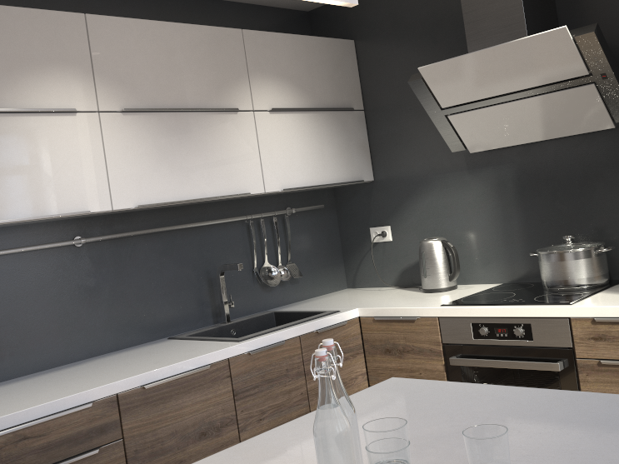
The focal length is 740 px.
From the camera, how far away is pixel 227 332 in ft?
11.6

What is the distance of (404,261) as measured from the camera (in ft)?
13.3

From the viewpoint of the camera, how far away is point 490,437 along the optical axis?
1249mm

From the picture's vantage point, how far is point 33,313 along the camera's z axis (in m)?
3.02

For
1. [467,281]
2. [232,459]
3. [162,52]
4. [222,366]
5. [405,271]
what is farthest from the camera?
[405,271]

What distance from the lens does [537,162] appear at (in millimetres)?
3425

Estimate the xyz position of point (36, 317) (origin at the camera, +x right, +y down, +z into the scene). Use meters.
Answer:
(-1.11, 0.35, 3.03)

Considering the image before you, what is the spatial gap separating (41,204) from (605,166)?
234cm

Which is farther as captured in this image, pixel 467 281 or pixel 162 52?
pixel 467 281

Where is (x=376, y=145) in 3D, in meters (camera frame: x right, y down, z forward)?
(0.37, -0.48, 4.08)

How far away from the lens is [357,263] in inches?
169

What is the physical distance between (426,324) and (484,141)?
93 cm

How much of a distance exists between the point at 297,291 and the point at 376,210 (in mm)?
631

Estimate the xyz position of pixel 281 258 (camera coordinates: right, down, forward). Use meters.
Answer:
(-0.15, 0.14, 4.01)

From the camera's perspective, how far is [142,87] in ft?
10.1

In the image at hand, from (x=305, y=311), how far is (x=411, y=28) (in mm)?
1562

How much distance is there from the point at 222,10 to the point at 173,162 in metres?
1.10

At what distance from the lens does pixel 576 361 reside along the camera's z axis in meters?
2.80

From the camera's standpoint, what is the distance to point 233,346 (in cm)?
297

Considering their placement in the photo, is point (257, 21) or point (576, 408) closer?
point (576, 408)

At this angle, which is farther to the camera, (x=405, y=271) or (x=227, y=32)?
(x=405, y=271)

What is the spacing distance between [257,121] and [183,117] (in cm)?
43

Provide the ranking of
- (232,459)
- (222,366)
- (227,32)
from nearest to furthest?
1. (232,459)
2. (222,366)
3. (227,32)
